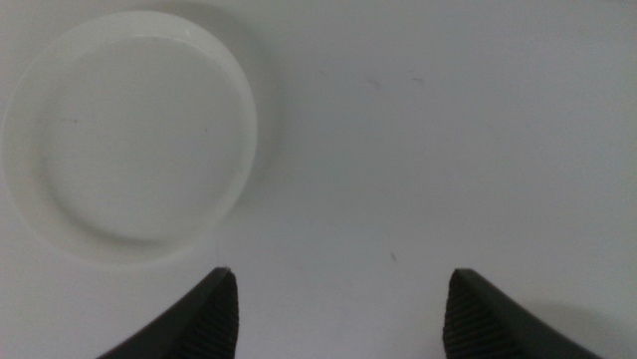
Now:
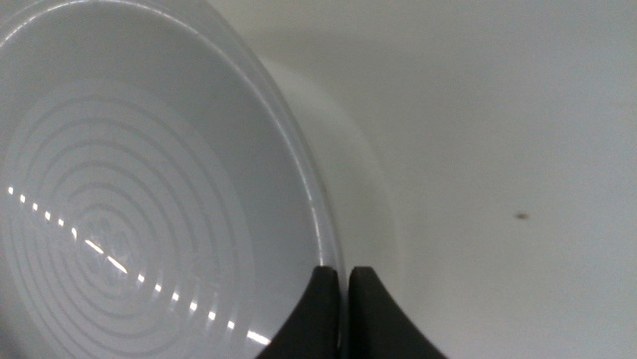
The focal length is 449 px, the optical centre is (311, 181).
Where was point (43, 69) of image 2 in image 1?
out of view
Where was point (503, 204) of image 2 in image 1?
out of view
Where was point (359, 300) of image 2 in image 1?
on the gripper
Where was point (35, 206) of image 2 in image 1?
out of view
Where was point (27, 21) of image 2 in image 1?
out of view
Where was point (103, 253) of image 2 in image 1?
out of view
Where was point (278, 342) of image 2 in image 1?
on the gripper
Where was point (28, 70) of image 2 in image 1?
out of view
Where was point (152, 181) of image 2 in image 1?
out of view
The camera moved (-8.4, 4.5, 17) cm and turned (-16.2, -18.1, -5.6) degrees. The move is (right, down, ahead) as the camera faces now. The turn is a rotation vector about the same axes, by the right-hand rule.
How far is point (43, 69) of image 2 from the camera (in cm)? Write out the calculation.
Same point in image 1: out of view, so can't triangulate
Depth ≈ 14.9 cm
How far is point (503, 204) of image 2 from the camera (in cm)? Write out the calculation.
Same point in image 1: out of view, so can't triangulate
Depth ≈ 18.2 cm
